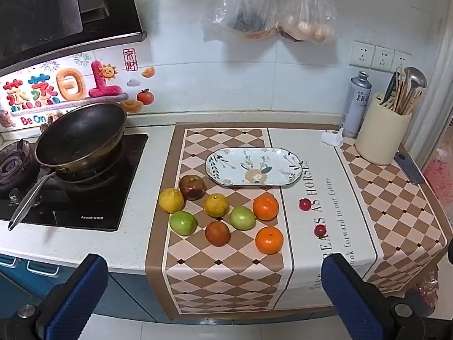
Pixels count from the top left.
Question: If a push sent the orange at (269,238) sliding toward the wok, which direction would it head from the camera's viewpoint, right or left?
Answer: left

Question: To slide the orange at (269,238) toward the wok, which way do I push it, left or right, from the camera's view?
Answer: left

